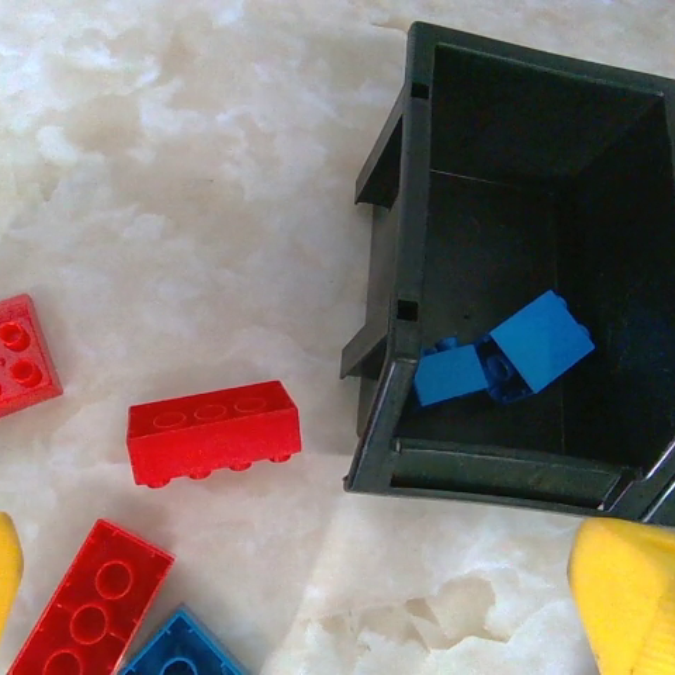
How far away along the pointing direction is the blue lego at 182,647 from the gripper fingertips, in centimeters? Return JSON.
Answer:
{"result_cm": 5.9}
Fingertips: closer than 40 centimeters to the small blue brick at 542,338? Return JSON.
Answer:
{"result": true}
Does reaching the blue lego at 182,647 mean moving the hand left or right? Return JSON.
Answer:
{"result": "left"}
